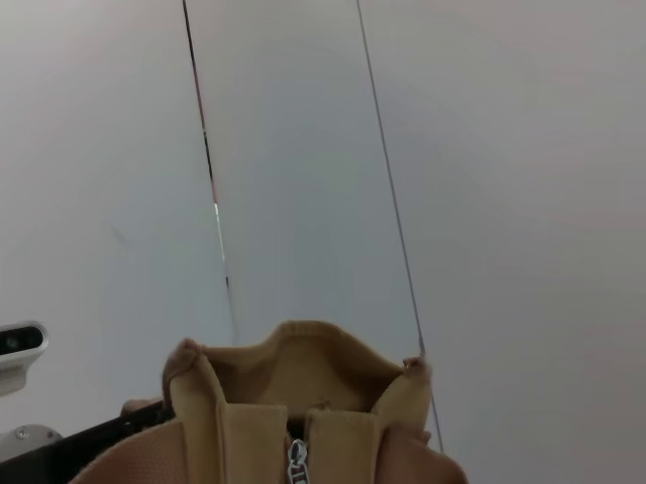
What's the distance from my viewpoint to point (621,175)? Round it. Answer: 0.54 m.
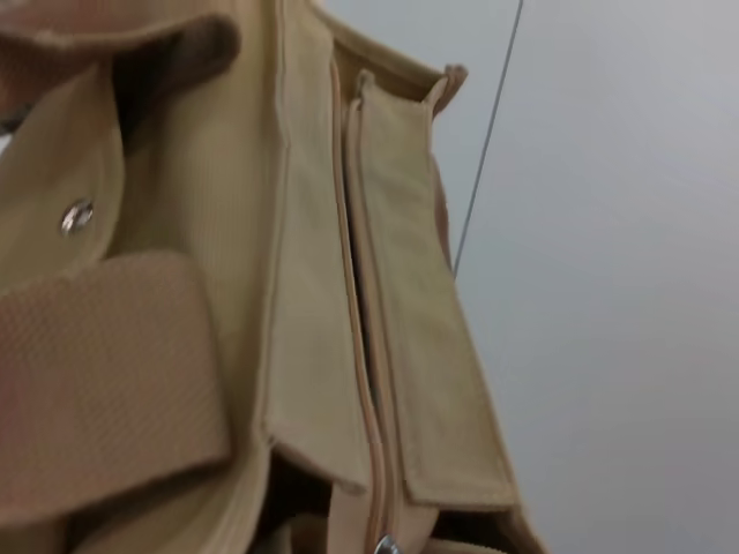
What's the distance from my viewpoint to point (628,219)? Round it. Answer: 0.51 m.
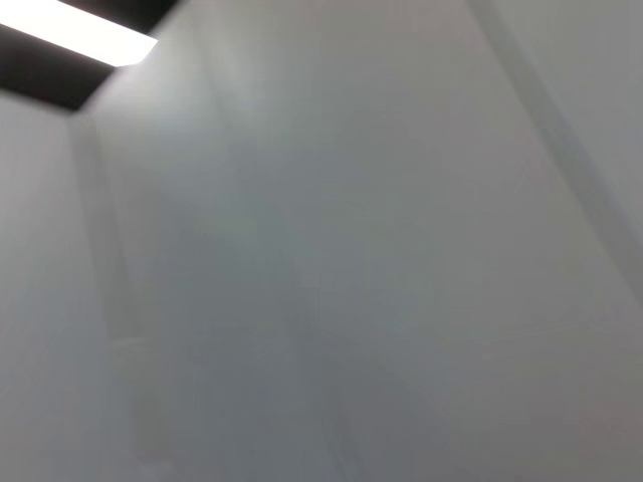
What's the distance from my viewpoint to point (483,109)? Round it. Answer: 0.50 m.
